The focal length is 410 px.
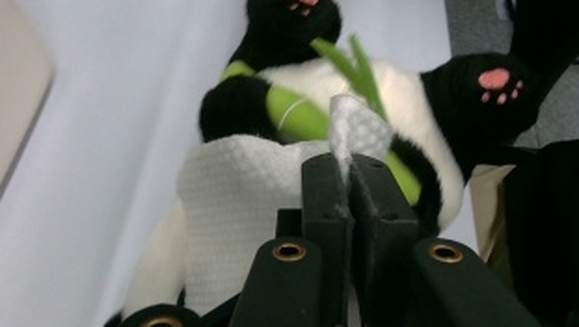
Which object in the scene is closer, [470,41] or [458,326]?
[458,326]

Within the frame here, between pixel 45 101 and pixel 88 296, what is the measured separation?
154mm

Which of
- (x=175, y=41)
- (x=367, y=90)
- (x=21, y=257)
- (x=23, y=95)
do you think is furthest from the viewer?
(x=175, y=41)

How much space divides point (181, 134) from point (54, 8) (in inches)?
6.81

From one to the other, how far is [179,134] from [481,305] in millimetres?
269

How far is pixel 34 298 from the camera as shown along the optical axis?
24.6 cm

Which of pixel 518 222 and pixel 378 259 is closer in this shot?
pixel 378 259

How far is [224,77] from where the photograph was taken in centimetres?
19.7

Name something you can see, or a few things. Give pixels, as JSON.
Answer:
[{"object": "textured tissue", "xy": [235, 207]}]

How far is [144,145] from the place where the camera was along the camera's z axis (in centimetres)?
29.6

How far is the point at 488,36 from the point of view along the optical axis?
128.2 cm

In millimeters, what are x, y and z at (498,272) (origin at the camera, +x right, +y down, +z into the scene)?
(199, 104, 377)

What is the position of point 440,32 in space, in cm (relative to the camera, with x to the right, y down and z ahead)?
(13.6, -11.8, 35.7)

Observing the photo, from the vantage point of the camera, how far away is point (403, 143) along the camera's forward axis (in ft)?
0.557

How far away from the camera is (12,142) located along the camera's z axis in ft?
0.907

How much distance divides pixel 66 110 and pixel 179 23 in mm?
117

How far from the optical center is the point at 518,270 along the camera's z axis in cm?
36.0

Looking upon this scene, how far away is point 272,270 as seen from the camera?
0.067 m
